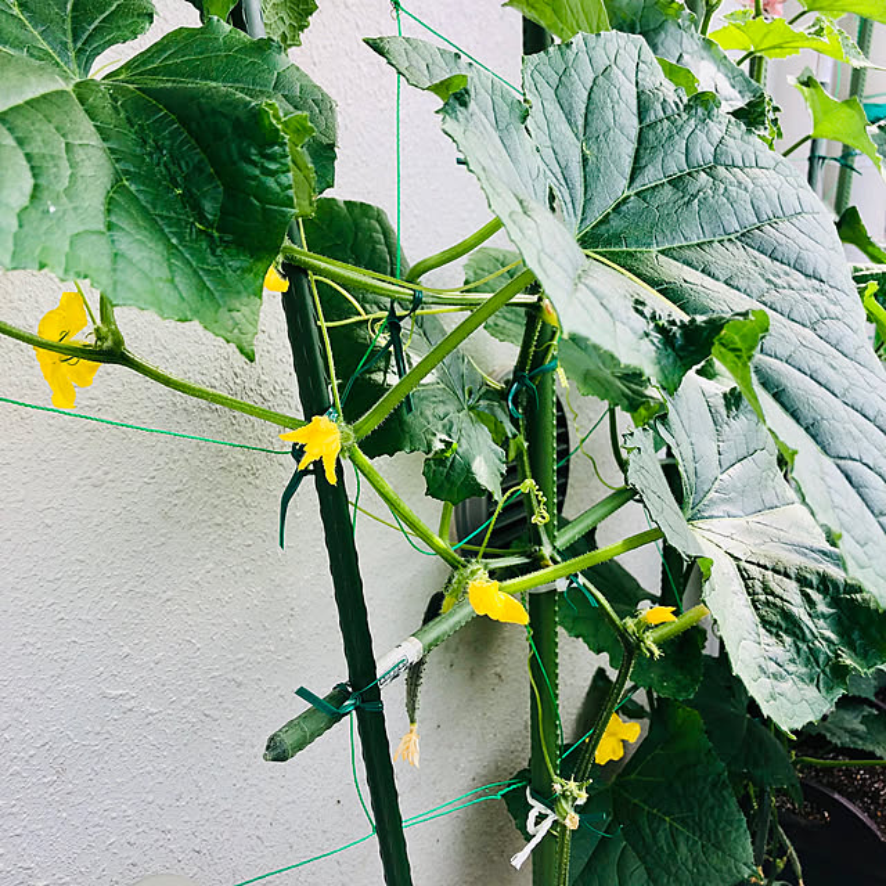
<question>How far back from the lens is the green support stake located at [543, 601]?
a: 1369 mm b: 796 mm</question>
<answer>b</answer>
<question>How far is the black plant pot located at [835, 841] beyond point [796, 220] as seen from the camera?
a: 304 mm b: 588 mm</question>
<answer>b</answer>
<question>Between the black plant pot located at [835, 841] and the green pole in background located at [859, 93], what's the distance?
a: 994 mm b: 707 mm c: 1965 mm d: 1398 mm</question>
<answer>b</answer>
